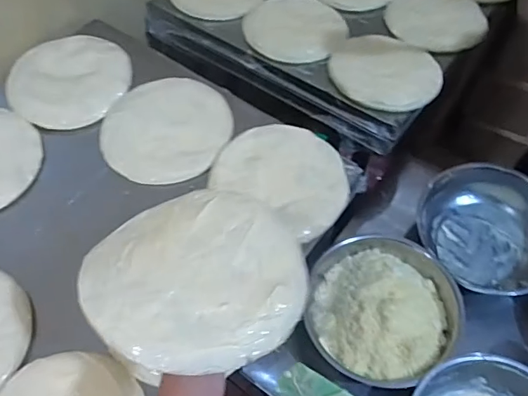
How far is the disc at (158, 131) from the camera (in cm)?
78.2
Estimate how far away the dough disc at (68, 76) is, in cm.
82.3
